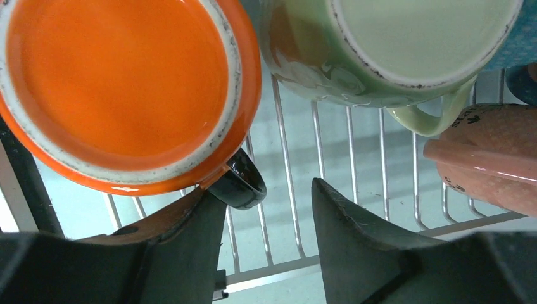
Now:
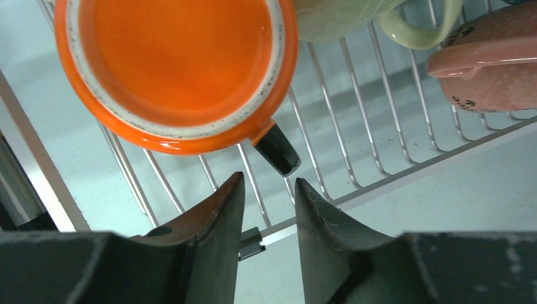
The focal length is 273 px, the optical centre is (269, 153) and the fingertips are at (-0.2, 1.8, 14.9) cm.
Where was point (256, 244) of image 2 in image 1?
[220, 291]
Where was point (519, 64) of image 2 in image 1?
[513, 180]
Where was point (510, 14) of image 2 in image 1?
[517, 119]
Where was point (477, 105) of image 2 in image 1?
[467, 192]
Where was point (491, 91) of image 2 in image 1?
[482, 187]
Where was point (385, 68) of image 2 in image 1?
[384, 126]
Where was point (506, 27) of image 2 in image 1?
[510, 132]
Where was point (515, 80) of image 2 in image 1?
[506, 187]
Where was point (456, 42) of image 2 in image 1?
[461, 127]
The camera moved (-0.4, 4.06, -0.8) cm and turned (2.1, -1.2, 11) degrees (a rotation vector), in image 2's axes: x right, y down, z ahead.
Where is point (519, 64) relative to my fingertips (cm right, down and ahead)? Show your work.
In image 1: (513, 180)
Lens distortion: small
With the camera's turn undone = (513, 180) rotated by (-2.1, 1.2, -11) degrees = (525, 142)
Disparity in y = 142 - 64 = 78 px
Pixels from centre = 142 - 153 = -11 px
Depth = (focal length · move down - pixels from centre · move ahead) / disparity = (273 · 4.06 - (-11) · (-0.8)) / 78 = (1108.38 - 8.8) / 78 = 1099.58 / 78 = 14.1 cm
Right of the camera = (x - centre x) · depth / focal length = (519 - 269) · 14.1 / 273 = 12.9 cm
Down from the camera = (y - centre y) · depth / focal length = (64 - 153) · 14.1 / 273 = -4.6 cm
Offset = (right, down, depth) - fingertips = (12.9, -4.6, 14.1) - (-0.2, 1.8, 14.9) = (13.1, -6.4, -0.8) cm
Is that point where the fingertips would close? no
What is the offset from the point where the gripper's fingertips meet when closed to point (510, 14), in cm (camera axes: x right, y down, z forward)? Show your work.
In image 1: (517, 119)
Lens distortion: small
With the camera's turn undone = (517, 119) rotated by (-2.1, 1.2, -11) degrees = (515, 81)
Disparity in y = 81 - 14 = 67 px
Pixels from centre = 81 - 153 = -72 px
Depth = (focal length · move down - pixels from centre · move ahead) / disparity = (273 · 4.06 - (-72) · (-0.8)) / 67 = (1108.38 - 57.6) / 67 = 1050.78 / 67 = 15.7 cm
Right of the camera = (x - centre x) · depth / focal length = (510 - 269) · 15.7 / 273 = 13.9 cm
Down from the camera = (y - centre y) · depth / focal length = (14 - 153) · 15.7 / 273 = -8.0 cm
Offset = (right, down, depth) - fingertips = (13.9, -8.0, 15.7) - (-0.2, 1.8, 14.9) = (14.1, -9.8, 0.8) cm
Is that point where the fingertips would close? no
